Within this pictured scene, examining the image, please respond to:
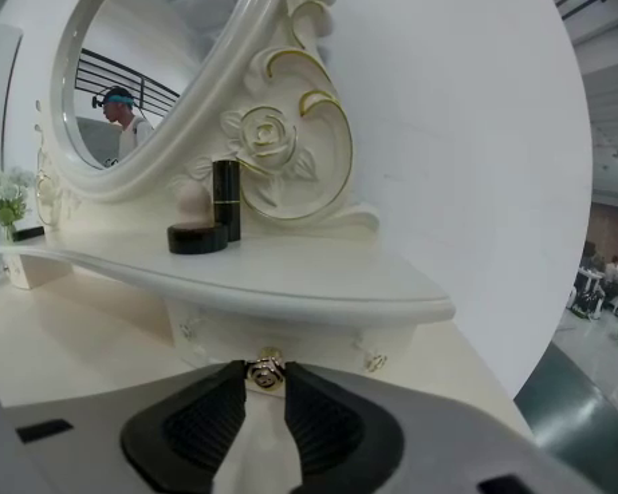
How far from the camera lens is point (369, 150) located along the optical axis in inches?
9.14

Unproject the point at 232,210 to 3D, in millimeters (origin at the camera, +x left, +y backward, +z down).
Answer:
(68, -172, -34)

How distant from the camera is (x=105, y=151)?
231mm

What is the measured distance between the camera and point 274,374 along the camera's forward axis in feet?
0.312

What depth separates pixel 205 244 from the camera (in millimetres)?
134

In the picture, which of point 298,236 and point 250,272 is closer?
point 250,272

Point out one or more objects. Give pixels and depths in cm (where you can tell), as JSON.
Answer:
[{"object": "round black compact", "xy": [197, 238], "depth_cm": 13.0}, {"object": "black tube", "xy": [224, 201], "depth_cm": 16.7}, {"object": "small drawer", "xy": [215, 330]}]

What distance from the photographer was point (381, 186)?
0.241 meters

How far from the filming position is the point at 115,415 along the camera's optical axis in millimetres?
33

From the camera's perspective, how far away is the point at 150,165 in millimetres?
185

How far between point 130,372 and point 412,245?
1.086ft

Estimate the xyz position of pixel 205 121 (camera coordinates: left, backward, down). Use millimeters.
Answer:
(102, -177, -137)

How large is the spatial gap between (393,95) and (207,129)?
8.59 inches

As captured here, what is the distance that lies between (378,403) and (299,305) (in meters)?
0.050

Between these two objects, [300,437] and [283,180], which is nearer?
[300,437]

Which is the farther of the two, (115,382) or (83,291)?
(83,291)

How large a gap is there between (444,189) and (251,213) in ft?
0.776

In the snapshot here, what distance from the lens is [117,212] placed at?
0.218 m
